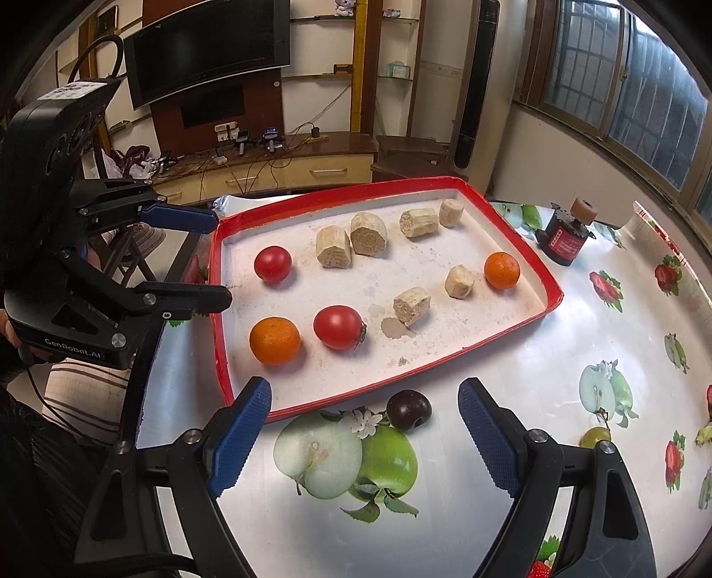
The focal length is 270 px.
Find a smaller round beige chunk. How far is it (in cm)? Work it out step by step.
Location: (461, 279)
Opposite edges: (446, 277), (472, 287)
Size in the image = sqrt((472 - 446)^2 + (287 - 277)^2) = 28 px
True size ≈ 2.4 cm
Depth = focal length * true size / size in the image = 270 * 2.4 / 28 = 23.1 cm
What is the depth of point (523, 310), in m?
0.23
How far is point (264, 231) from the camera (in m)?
0.27
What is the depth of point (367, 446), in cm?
16.3
